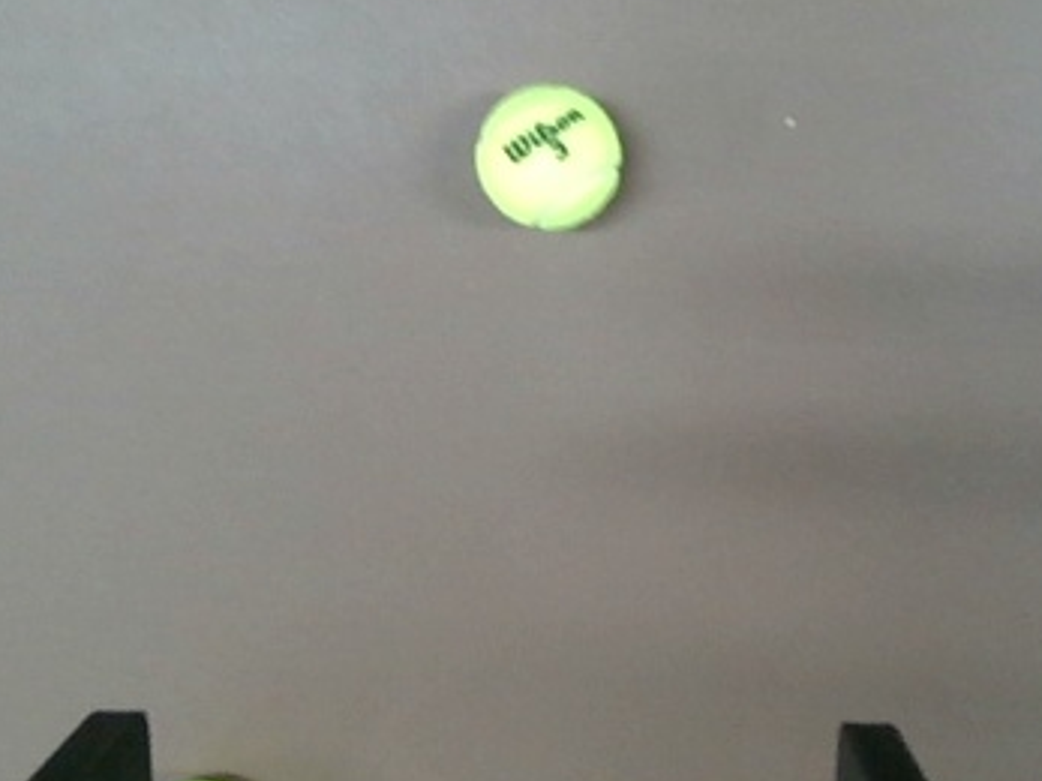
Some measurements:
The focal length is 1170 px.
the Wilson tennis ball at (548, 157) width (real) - 6.8 cm
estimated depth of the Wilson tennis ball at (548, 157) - 53.7 cm
